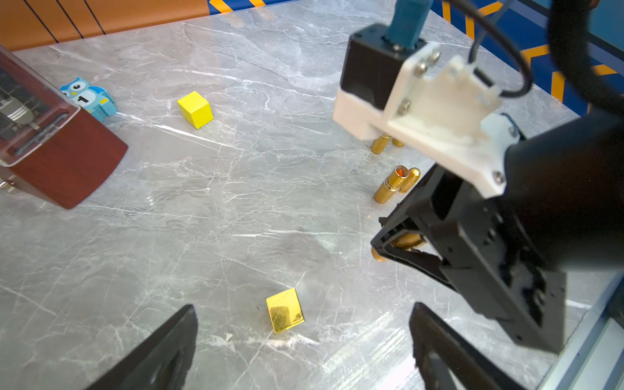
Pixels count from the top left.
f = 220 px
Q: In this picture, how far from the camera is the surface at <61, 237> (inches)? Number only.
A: 8.9
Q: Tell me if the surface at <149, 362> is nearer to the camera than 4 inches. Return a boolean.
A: true
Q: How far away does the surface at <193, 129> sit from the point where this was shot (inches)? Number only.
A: 12.2
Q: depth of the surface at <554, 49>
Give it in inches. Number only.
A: 2.6
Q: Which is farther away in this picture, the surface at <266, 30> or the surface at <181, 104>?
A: surface at <266, 30>
